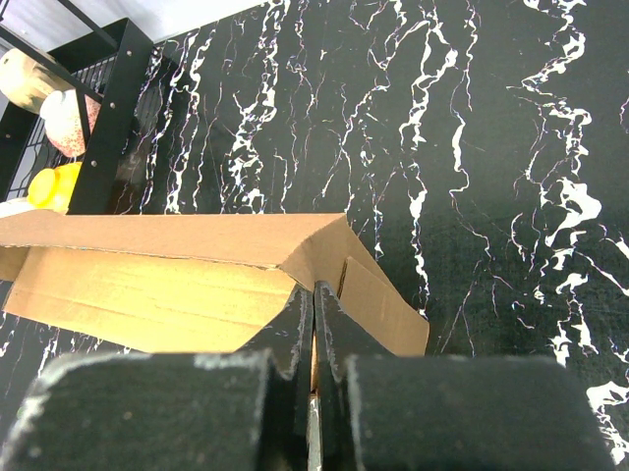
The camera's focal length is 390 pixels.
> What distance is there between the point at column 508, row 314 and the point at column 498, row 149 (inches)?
5.7 inches
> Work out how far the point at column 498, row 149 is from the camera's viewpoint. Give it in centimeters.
33.7 centimeters
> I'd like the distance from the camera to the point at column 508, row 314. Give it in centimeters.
29.2 centimeters
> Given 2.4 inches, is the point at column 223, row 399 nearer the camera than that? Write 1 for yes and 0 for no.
1
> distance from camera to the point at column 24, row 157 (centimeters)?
68.4 centimeters
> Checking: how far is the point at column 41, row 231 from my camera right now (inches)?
9.1 inches
